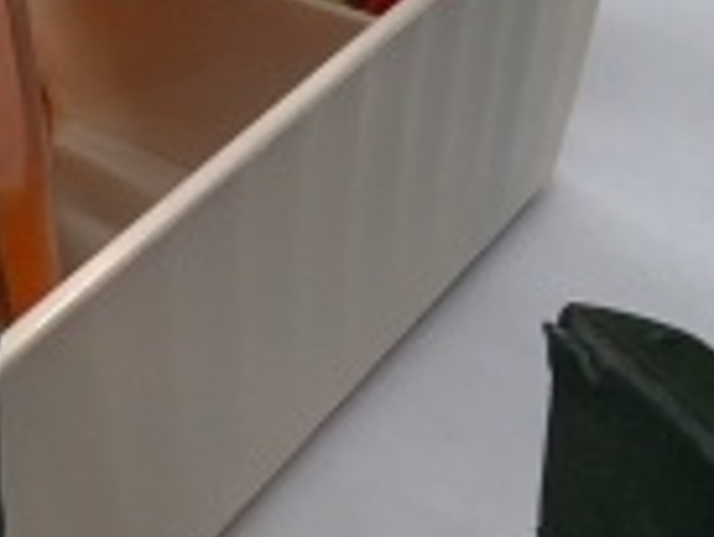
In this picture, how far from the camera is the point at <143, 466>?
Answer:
15.8 centimetres
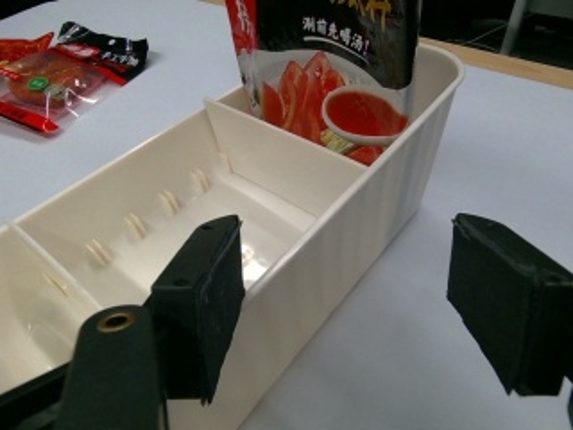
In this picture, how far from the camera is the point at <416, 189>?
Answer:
20.7 centimetres
